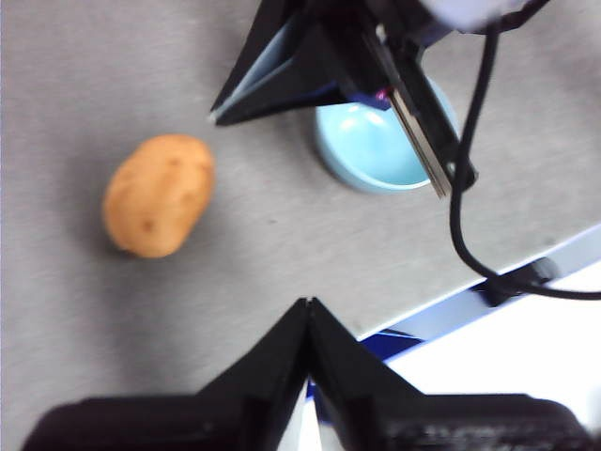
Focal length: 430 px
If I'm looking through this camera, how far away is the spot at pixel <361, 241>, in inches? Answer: About 14 in.
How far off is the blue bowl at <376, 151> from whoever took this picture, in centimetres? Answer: About 40 cm.
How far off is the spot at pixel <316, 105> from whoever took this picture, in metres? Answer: About 0.24 m.
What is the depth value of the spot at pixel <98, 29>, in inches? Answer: About 14 in.
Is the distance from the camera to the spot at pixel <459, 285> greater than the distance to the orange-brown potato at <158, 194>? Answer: Yes.
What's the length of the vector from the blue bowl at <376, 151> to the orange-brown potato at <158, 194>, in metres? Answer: About 0.21 m.
